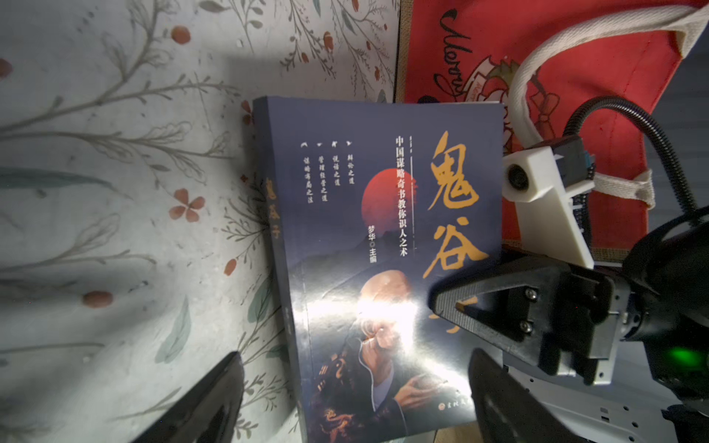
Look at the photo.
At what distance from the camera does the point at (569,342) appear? About 15.4 cm.
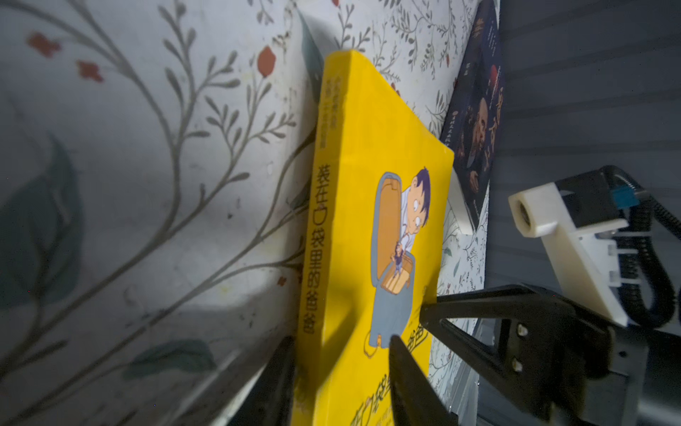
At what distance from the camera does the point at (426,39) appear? About 17.9 cm.
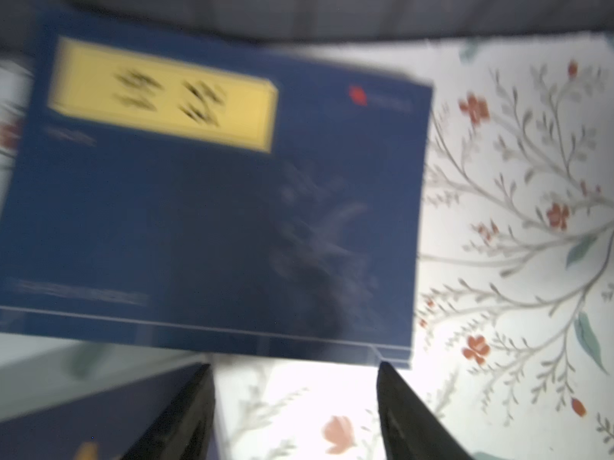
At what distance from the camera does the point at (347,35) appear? About 16.3 cm.
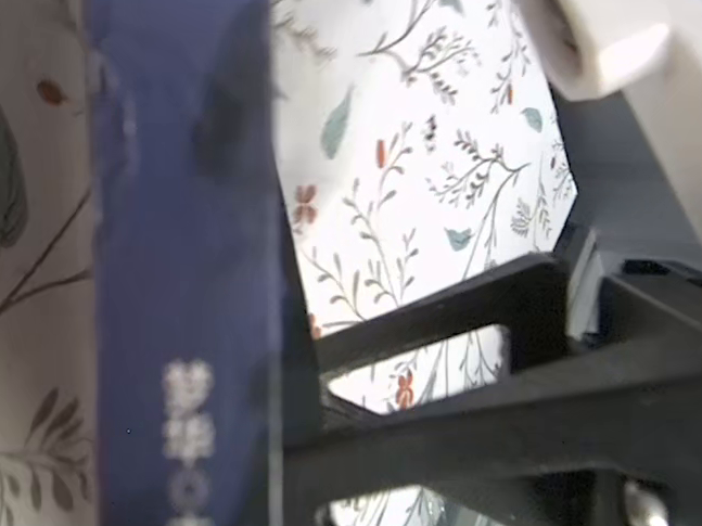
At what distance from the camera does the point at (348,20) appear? About 28.2 cm.
